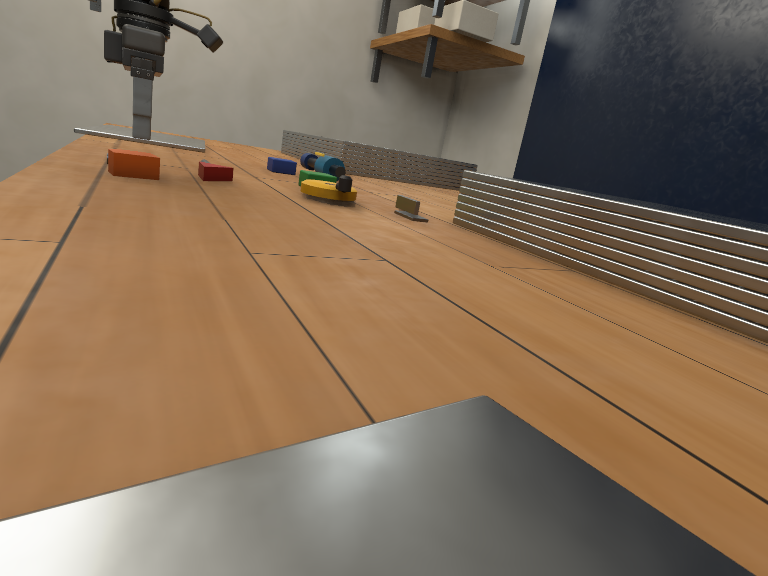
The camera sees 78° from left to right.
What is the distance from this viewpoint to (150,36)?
58.6 centimetres

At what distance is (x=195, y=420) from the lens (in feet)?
0.50

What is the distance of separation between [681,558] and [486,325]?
0.610ft

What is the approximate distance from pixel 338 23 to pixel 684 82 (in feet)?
6.71

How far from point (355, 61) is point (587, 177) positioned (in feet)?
5.70

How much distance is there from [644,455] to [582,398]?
41 mm

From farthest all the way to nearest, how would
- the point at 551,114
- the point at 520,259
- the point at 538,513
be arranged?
the point at 551,114, the point at 520,259, the point at 538,513

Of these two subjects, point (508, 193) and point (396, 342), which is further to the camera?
point (508, 193)

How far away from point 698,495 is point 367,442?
0.388 feet

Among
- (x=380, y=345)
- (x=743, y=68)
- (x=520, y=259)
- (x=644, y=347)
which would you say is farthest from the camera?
(x=743, y=68)

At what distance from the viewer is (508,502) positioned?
4.85 inches

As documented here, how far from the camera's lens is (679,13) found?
1876mm

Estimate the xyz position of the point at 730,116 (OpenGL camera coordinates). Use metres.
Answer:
(1.255, 0.621, -1.706)

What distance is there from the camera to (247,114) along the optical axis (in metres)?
2.92

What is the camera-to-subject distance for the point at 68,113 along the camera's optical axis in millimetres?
2537

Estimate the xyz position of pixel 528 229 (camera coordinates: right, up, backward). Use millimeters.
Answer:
(184, 75, -601)

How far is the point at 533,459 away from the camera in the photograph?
14.4 cm

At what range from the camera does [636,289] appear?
18.49 inches

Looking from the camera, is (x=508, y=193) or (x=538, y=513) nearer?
(x=538, y=513)

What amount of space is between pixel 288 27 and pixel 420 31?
2.833ft

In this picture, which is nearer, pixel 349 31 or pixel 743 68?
pixel 743 68

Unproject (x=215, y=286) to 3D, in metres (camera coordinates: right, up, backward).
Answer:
(-0.099, 0.001, -0.277)

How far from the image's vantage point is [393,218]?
685 millimetres
